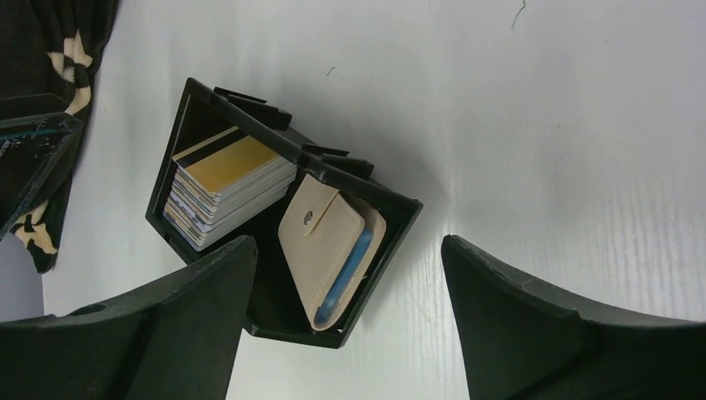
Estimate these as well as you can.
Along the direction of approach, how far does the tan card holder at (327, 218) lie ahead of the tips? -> 5 cm
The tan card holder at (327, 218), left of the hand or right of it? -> left
